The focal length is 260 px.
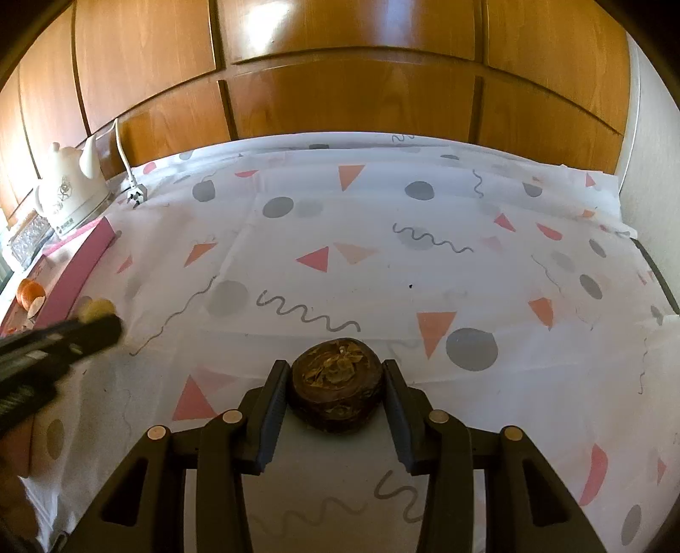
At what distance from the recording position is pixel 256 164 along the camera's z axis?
310 millimetres

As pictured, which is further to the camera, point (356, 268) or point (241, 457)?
point (356, 268)

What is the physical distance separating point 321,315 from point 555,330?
0.516 ft

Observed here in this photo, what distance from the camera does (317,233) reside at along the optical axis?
206 mm

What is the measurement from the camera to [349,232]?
20.4 cm

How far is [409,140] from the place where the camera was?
319 mm

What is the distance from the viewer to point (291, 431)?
105 millimetres

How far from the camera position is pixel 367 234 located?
0.20 meters

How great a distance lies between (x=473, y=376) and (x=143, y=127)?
0.60 meters

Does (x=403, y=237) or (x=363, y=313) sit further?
(x=403, y=237)

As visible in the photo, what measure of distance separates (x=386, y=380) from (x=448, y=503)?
0.06m

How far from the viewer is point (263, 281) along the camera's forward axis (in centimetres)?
17.3

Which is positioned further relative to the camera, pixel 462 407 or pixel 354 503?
pixel 462 407

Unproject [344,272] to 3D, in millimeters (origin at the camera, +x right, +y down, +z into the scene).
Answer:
(7, -16, 175)

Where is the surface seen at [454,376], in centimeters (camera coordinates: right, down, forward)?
(6.1, 4.0, 11.8)

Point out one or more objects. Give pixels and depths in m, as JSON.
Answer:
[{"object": "dark brown fruit", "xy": [337, 389], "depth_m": 0.099}]

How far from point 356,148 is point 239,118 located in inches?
7.79

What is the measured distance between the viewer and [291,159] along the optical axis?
31.2 cm
